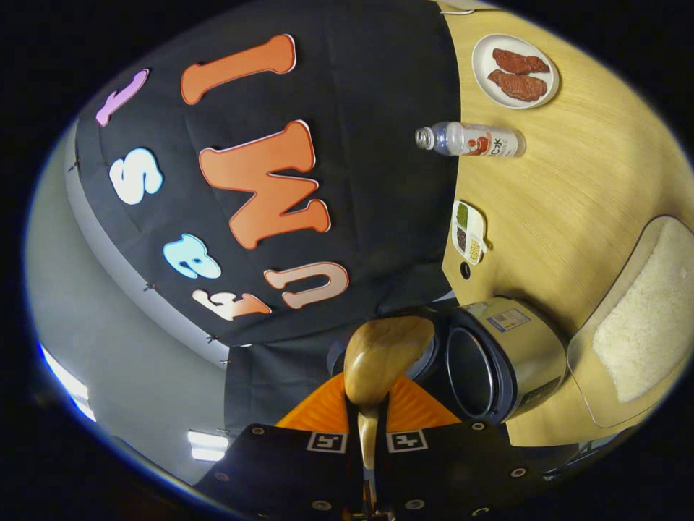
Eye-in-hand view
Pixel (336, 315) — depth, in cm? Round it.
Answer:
103 centimeters.
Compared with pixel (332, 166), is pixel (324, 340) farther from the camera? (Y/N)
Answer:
Y.
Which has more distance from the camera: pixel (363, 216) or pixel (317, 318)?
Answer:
That's pixel (317, 318).
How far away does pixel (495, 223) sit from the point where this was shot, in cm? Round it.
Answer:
Looks like 45 centimeters.
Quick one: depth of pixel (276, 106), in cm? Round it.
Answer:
The depth is 42 centimeters.
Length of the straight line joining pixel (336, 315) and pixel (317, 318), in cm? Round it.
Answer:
Looks like 9 centimeters.
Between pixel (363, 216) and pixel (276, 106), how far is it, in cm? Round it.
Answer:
~44 centimeters
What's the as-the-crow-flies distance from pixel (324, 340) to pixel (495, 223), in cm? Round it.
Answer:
I'd say 98 centimeters.
